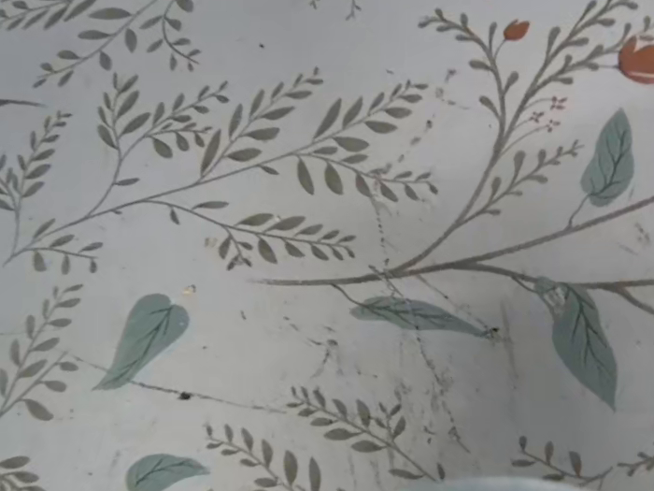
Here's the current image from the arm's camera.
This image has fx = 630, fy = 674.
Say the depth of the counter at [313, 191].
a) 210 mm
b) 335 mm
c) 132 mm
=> a) 210 mm
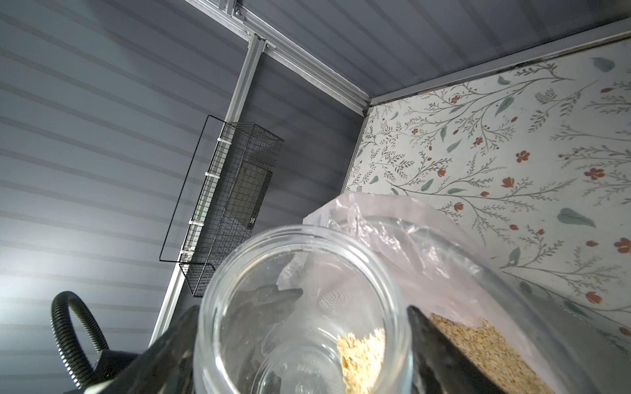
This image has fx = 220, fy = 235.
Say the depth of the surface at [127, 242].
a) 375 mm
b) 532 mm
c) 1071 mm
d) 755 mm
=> b) 532 mm
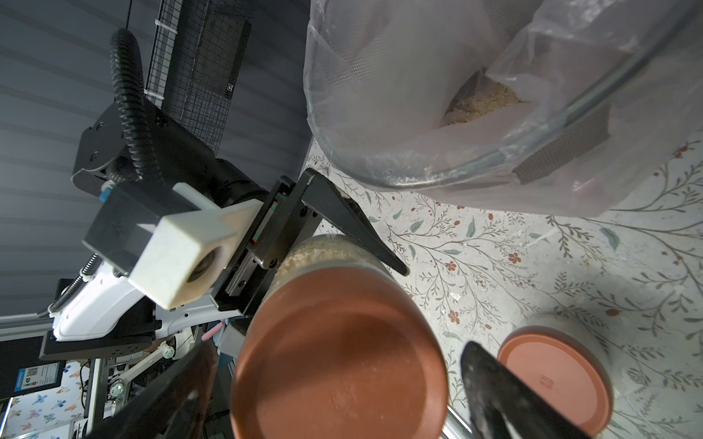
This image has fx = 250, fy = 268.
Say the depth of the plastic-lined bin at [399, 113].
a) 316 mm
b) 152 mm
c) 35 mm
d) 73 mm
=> a) 316 mm
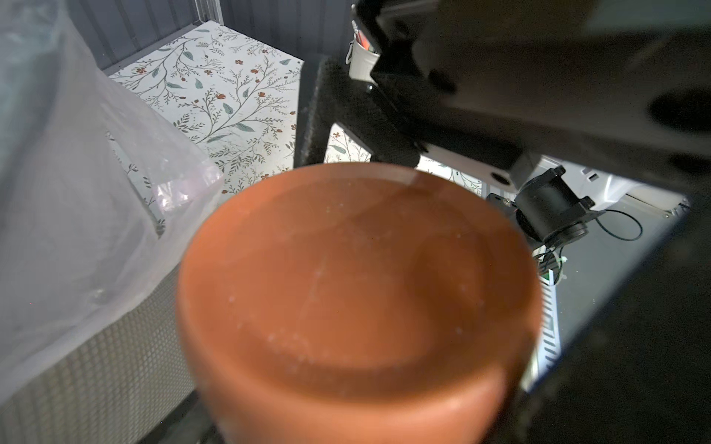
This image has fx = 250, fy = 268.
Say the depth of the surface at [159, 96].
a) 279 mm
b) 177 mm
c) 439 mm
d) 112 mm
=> c) 439 mm
